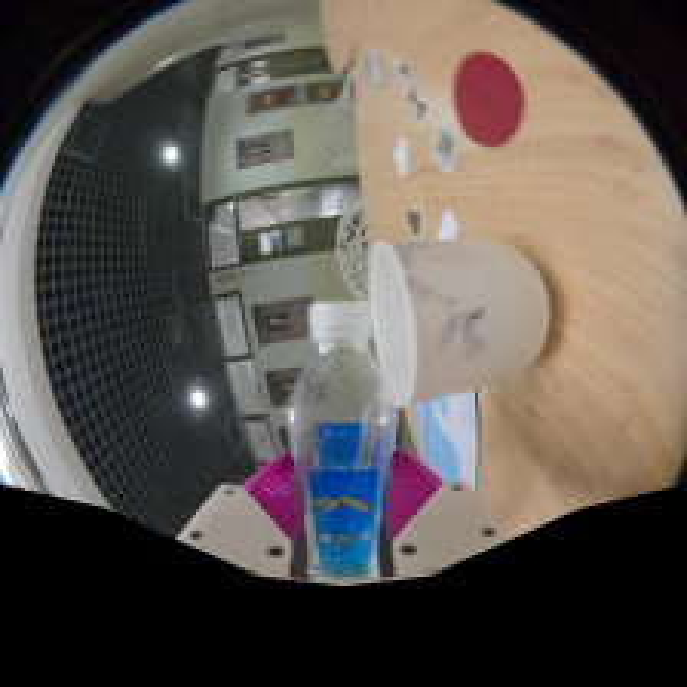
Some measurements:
Q1. Tell me the distance from the camera to the spot at pixel (x=213, y=446). In metres, please.
A1. 2.72 m

Q2. What's the length of the vector from the spot at pixel (x=317, y=151) to the spot at pixel (x=203, y=455)? In metres, please.
A2. 4.31 m

Q3. Is the spot at pixel (x=151, y=449) more in the foreground than the spot at pixel (x=277, y=203)?
A3. yes

Q4. Can you tell how far the spot at pixel (x=203, y=455) is from the camera? In metres, please.
A4. 2.43 m

Q5. What's the camera's distance to the spot at pixel (x=219, y=394)? In metres, please.
A5. 3.25 m

Q6. From this vantage point, how far off is the spot at pixel (x=317, y=151)? In metres, please.
A6. 3.26 m

Q7. Judging from the image, how far is the spot at pixel (x=151, y=449) from the spot at pixel (x=277, y=203)? In metres, please.
A7. 3.52 m

